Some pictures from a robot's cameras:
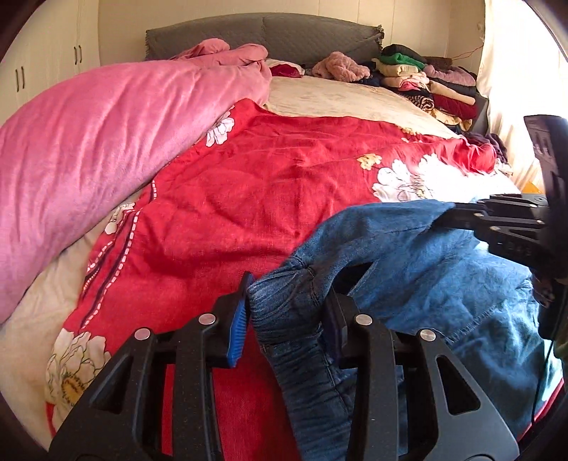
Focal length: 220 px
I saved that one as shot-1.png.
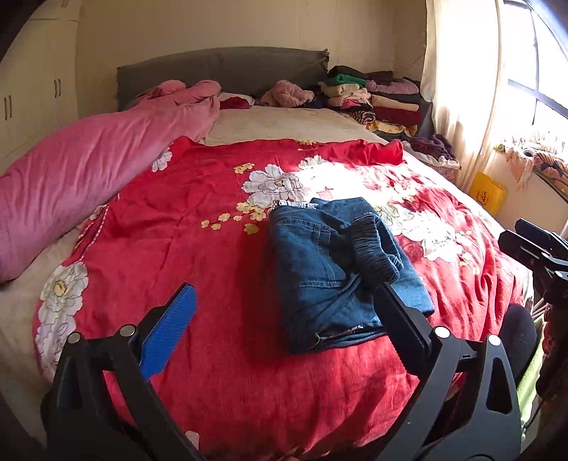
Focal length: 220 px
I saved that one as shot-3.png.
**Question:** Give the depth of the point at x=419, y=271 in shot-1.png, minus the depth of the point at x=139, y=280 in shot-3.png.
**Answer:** -8.2 cm

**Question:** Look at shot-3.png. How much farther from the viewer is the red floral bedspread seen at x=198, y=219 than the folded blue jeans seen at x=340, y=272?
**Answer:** 12.2 cm

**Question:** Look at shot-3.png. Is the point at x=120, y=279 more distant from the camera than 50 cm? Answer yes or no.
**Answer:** no

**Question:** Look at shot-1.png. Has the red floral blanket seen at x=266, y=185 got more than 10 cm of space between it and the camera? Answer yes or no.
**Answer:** yes

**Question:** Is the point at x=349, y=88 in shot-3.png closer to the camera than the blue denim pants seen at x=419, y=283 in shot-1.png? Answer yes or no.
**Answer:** no

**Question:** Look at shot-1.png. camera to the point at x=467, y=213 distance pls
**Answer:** 13.7 cm

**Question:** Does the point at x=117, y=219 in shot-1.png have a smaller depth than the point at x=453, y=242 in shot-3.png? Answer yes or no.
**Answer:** yes

